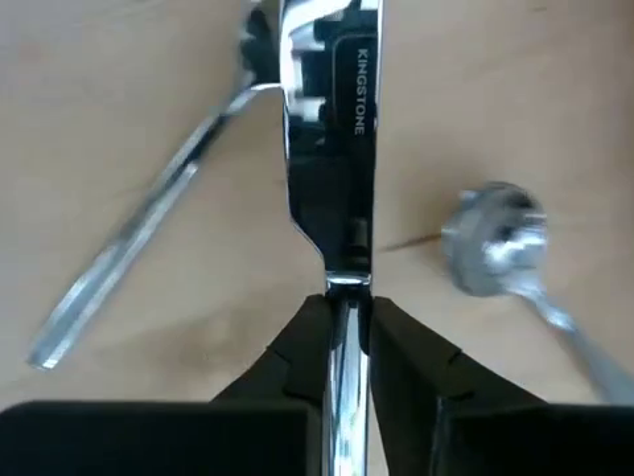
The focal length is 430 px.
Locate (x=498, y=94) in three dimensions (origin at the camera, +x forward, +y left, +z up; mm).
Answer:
(144, -60, 47)

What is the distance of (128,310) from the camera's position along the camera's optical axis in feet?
0.465

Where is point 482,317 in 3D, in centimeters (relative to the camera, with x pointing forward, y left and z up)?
(17.4, -6.6, -3.2)

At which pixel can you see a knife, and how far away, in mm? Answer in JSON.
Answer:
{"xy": [332, 172], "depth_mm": 90}

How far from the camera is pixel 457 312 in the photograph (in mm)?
171

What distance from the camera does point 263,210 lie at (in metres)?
0.140

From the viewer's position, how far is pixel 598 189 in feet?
0.542

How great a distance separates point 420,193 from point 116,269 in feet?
0.344

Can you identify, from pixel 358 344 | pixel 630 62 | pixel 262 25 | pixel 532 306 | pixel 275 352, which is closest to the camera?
pixel 275 352

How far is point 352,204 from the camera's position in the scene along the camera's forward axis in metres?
0.092

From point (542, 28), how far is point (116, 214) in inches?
5.78

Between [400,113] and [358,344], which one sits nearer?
[358,344]

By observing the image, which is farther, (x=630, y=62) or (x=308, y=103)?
(x=630, y=62)

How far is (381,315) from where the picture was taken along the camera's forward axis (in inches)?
3.58

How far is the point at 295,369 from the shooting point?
0.217 ft

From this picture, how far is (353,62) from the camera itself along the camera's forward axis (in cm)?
8.2

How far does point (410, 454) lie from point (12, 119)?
130 mm

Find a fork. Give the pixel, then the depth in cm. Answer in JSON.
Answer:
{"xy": [156, 198], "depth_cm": 13.1}

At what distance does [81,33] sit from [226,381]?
123 millimetres
